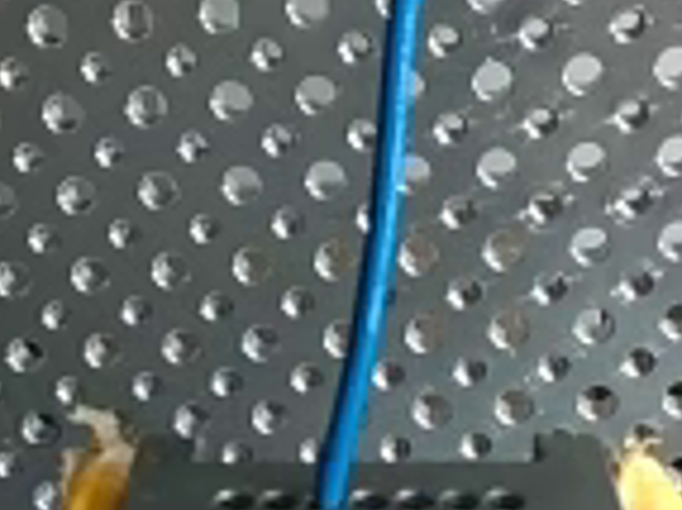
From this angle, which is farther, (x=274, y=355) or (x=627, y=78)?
(x=274, y=355)

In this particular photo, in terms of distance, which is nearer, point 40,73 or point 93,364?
point 40,73

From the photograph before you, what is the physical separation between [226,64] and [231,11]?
12 millimetres

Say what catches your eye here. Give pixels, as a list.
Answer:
- blue cable (393, 178)

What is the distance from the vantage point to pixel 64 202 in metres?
0.344

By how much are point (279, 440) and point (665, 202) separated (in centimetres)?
11.1

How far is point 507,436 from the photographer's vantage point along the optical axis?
350 millimetres

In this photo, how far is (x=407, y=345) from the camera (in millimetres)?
344

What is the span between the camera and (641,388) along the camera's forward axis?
0.341 meters

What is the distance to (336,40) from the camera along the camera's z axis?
322mm

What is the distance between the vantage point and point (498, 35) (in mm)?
318

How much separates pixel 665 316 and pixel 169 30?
0.436 feet

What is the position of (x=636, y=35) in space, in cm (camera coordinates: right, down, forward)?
(6.5, -4.8, 31.6)

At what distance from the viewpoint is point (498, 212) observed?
1.087 ft

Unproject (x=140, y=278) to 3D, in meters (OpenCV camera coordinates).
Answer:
(-0.048, 0.006, 0.346)

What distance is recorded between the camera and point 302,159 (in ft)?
1.090

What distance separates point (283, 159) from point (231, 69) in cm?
2.4
